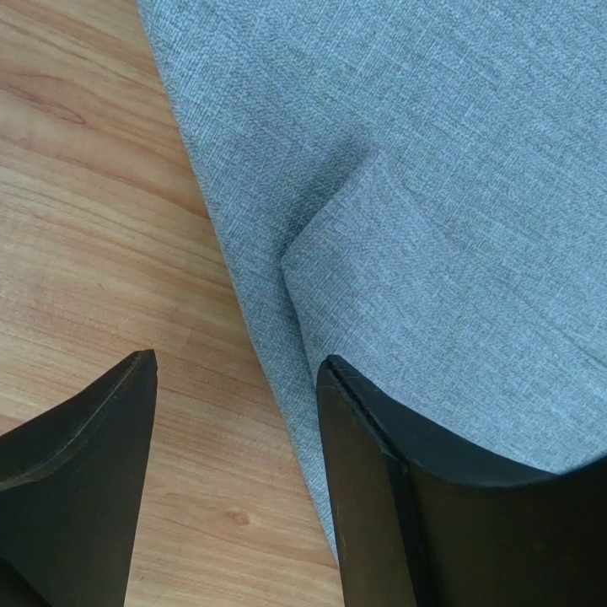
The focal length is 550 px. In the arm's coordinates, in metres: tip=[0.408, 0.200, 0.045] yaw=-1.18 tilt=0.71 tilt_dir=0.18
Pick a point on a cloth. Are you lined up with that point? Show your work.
Cloth: at (488, 167)
Going straight down, the gripper lands at: (221, 341)
Offset right in the picture ≈ 0.087 m
Offset up in the picture ≈ 0.054 m
Picture right, in the arm's axes = (cos(yaw), sin(yaw)) = (cos(-1.18), sin(-1.18)) = (0.381, -0.925)
Picture up, in the arm's axes = (-sin(yaw), cos(yaw)) = (0.925, 0.381)
Move = offset right · picture right + offset up · picture up = 0.087 · (0.381, -0.925) + 0.054 · (0.925, 0.381) = (0.083, -0.060) m
Goal = tip + move = (0.408, 0.200) + (0.083, -0.060) = (0.491, 0.140) m
Distance to move = √(0.083² + (-0.060)²) = 0.102 m
Lined up (within 0.02 m)? 0.102 ≥ 0.02, so no
